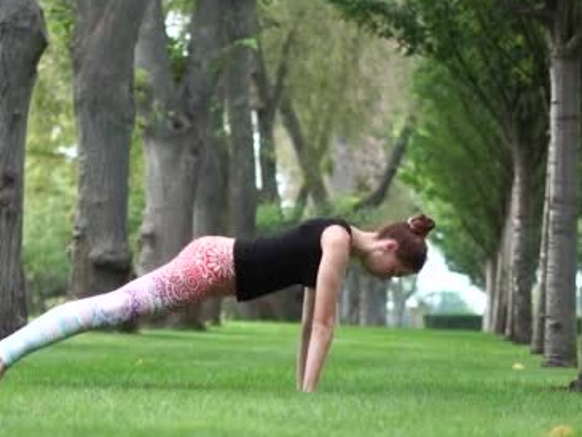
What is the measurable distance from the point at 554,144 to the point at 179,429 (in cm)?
1244

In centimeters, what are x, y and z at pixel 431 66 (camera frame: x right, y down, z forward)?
(289, -314, 3586)

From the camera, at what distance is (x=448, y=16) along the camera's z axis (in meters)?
27.8

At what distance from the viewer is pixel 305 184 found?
2237 inches

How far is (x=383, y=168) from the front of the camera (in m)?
63.3

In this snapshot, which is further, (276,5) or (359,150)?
(359,150)

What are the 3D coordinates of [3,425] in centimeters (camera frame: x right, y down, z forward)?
(-132, 95, 792)

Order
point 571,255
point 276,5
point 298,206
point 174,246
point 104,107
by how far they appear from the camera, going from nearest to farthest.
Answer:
point 571,255 < point 104,107 < point 174,246 < point 276,5 < point 298,206

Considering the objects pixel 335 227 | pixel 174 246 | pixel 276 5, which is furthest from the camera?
pixel 276 5

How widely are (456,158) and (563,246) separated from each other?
25.8 m

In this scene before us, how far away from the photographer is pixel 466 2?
24843 mm

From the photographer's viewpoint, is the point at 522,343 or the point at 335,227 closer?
the point at 335,227

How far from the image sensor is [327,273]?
10.7 metres

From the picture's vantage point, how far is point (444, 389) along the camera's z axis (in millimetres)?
12756

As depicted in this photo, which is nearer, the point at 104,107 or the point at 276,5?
the point at 104,107

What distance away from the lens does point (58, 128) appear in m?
48.1

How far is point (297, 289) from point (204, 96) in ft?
83.2

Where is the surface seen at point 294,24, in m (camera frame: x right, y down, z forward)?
(0.08, -4.95, 44.35)

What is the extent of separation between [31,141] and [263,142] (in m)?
6.79

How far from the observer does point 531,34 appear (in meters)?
24.2

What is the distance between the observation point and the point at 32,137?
47799 mm

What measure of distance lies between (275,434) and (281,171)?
5917 centimetres

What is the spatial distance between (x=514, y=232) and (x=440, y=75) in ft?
19.8
